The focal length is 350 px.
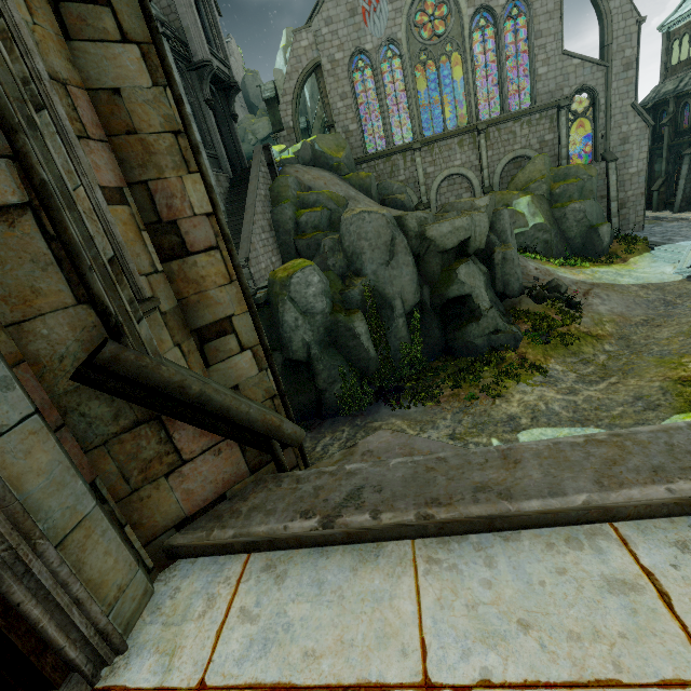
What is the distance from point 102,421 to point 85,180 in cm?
239

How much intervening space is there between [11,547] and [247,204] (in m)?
18.7

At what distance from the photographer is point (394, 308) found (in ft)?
54.1

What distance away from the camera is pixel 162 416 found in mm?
2639

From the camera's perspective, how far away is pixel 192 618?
238 cm

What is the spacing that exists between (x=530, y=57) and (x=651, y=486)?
33.1m

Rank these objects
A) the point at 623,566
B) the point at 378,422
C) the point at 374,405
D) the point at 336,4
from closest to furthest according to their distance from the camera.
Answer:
1. the point at 623,566
2. the point at 378,422
3. the point at 374,405
4. the point at 336,4

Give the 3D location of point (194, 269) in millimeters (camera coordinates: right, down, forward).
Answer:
(-1923, -972, 4410)

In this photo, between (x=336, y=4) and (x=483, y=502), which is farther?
(x=336, y=4)

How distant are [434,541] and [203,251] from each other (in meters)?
4.10

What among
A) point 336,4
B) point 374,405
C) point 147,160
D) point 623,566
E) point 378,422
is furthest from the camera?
point 336,4

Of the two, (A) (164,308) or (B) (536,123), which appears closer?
(A) (164,308)

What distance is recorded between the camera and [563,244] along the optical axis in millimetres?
24500

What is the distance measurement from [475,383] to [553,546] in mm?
13786

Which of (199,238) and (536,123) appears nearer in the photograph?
(199,238)

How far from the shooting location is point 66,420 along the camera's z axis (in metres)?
2.28

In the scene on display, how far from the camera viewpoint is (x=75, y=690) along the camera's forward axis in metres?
2.02

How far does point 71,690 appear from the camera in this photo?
2004 millimetres

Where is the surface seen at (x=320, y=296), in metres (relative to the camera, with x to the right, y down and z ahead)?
(-1.08, -2.09, 14.72)

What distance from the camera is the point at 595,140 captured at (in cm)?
2611

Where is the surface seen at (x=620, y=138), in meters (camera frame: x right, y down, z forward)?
(20.57, -15.48, 25.86)

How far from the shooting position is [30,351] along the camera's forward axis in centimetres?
212

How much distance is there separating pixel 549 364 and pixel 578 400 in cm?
284
